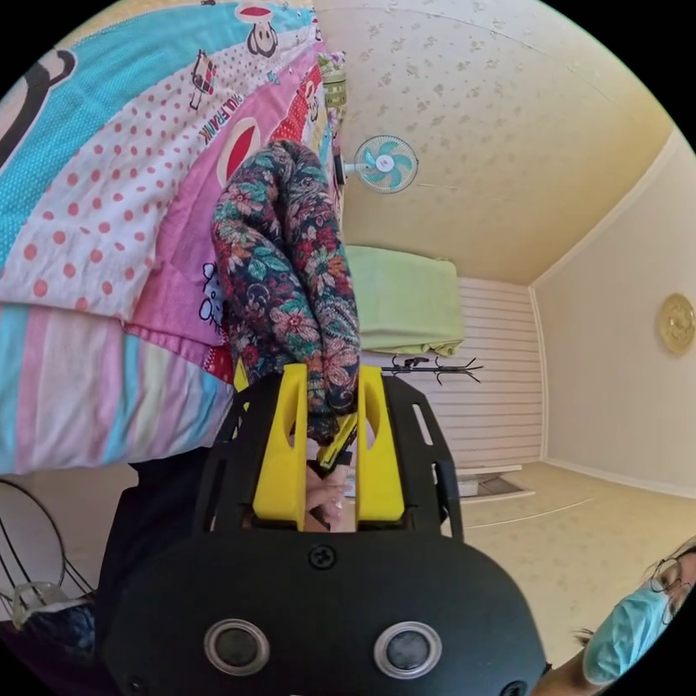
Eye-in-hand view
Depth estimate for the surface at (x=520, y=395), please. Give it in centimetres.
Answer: It's roughly 234.4 cm from the lens.
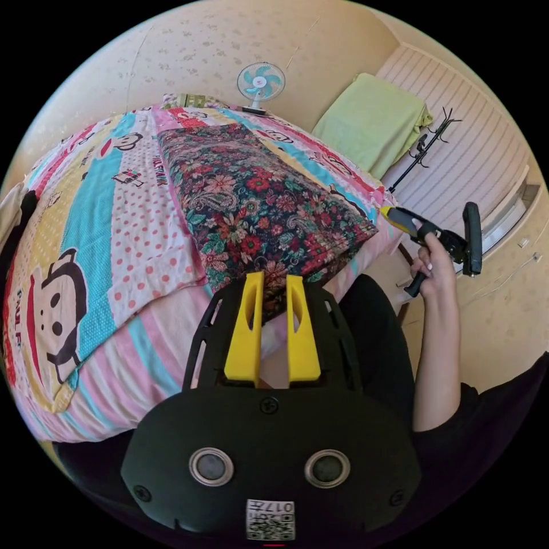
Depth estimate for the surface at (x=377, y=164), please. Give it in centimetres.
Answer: It's roughly 138.6 cm from the lens.
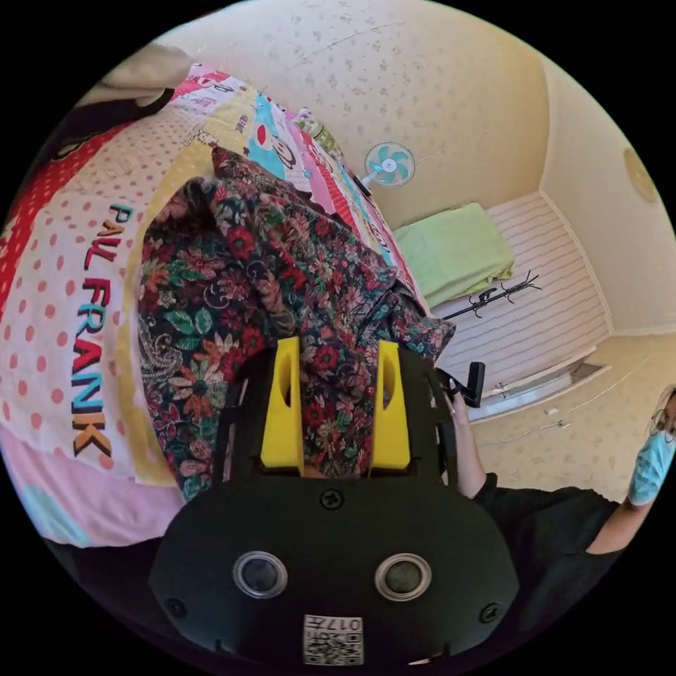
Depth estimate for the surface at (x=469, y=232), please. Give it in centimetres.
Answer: It's roughly 187.6 cm from the lens.
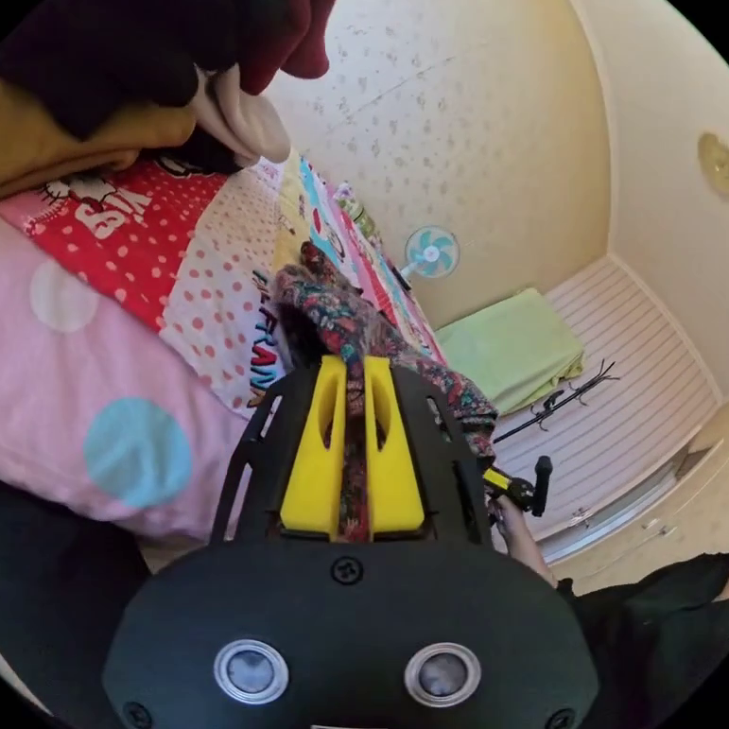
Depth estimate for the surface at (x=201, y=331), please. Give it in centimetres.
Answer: It's roughly 19.9 cm from the lens.
